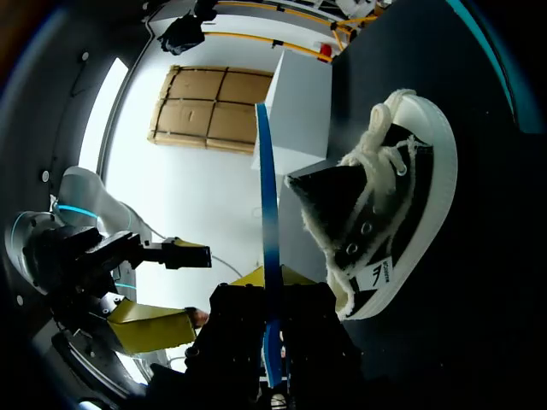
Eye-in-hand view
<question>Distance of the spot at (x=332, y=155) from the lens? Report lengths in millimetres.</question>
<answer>359 millimetres</answer>
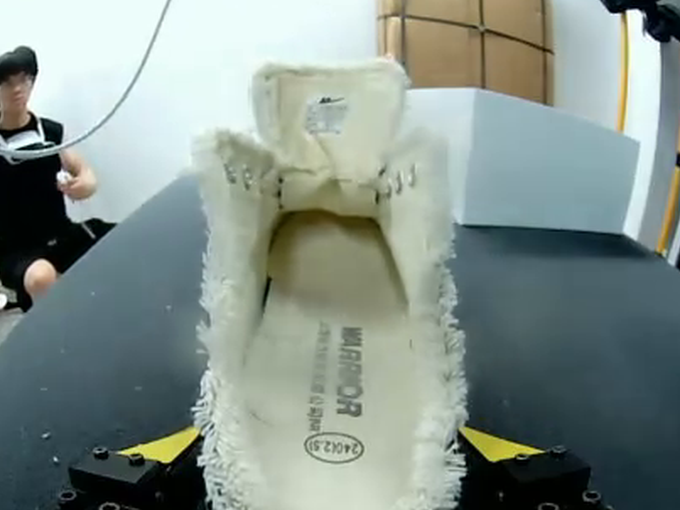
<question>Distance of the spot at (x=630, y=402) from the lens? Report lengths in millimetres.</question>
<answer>126 millimetres</answer>
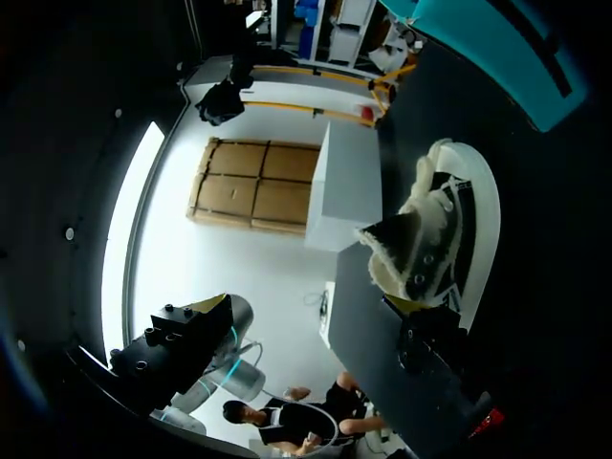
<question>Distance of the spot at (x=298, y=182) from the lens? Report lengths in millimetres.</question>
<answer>1611 millimetres</answer>
